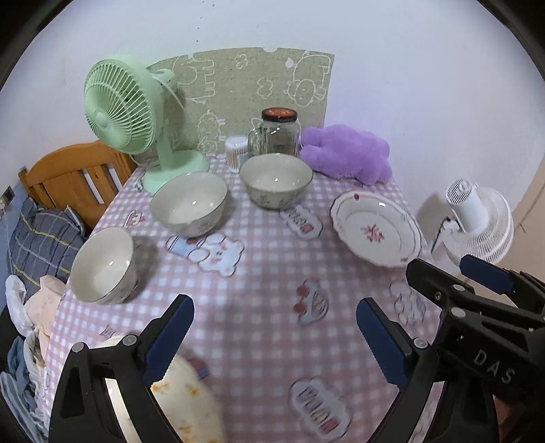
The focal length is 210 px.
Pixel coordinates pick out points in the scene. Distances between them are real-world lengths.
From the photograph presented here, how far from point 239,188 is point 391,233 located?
0.315 m

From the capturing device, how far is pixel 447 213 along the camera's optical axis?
0.637 metres

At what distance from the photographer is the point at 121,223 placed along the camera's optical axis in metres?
0.355

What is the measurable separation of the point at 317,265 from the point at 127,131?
39.0cm

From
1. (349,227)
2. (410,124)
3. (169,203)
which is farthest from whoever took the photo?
(410,124)

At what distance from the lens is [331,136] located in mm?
424

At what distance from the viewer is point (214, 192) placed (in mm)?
335

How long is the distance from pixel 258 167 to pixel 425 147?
19.59 inches

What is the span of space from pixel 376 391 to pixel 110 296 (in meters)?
0.356

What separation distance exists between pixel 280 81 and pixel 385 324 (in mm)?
495

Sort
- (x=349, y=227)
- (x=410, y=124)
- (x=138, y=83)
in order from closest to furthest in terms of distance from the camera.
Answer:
(x=138, y=83), (x=349, y=227), (x=410, y=124)

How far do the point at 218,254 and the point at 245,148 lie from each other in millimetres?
240

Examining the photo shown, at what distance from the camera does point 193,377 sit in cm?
17.1

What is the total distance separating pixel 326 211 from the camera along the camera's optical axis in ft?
1.277

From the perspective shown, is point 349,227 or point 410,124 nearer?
point 349,227

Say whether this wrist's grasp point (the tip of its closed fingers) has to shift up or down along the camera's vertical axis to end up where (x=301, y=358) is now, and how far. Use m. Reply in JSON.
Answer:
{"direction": "down", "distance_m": 0.113}

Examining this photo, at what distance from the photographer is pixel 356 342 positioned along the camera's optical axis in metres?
0.237

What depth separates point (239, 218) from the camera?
0.371 m

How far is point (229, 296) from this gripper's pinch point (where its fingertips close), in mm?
165

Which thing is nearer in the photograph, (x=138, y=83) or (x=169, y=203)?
(x=138, y=83)

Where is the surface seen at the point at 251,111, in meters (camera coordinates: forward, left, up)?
(0.440, 0.057, 0.306)

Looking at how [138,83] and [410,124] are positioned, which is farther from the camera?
[410,124]

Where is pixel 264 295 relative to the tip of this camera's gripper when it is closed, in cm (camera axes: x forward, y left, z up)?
(15.0, 1.3, -4.4)

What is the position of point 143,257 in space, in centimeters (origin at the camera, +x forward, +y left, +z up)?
(30.7, 22.3, -3.3)

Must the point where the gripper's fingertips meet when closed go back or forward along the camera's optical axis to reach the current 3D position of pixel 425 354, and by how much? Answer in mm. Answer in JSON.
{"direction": "back", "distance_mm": 74}

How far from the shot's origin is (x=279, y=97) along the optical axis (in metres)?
0.409

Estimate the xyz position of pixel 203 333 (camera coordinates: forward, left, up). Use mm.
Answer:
(241, 92, -123)
